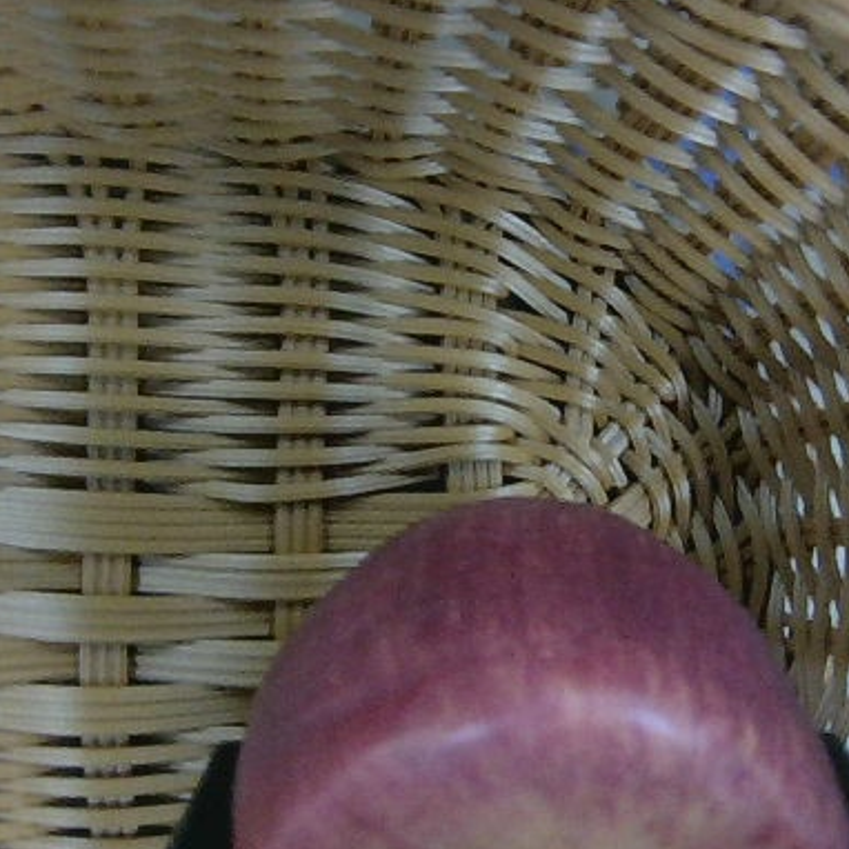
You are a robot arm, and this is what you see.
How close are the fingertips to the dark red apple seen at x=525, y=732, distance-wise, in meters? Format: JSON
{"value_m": 0.053}
